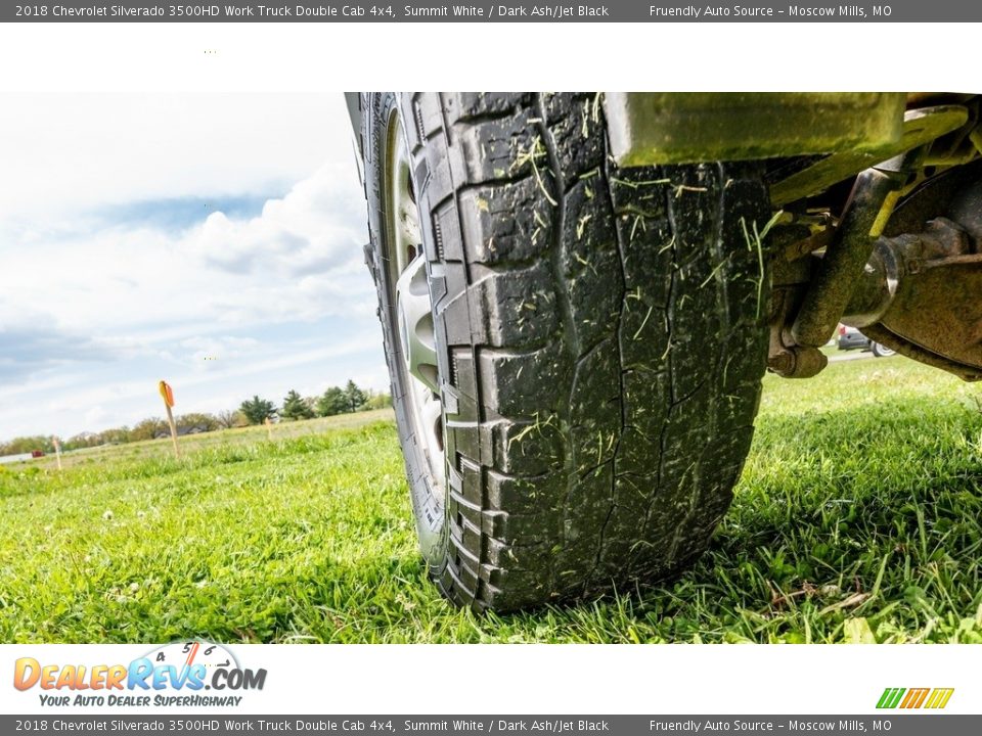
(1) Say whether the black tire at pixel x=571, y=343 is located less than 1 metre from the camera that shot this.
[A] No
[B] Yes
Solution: B
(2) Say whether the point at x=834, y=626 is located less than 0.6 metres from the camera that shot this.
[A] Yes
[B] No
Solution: B
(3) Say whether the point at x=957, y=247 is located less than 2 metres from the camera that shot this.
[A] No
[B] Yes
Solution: B
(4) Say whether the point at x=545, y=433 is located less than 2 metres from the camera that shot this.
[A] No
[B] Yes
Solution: B
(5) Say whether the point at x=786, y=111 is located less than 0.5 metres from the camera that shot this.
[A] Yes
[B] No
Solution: B
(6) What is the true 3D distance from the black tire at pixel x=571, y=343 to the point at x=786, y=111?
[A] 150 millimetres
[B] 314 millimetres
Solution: B
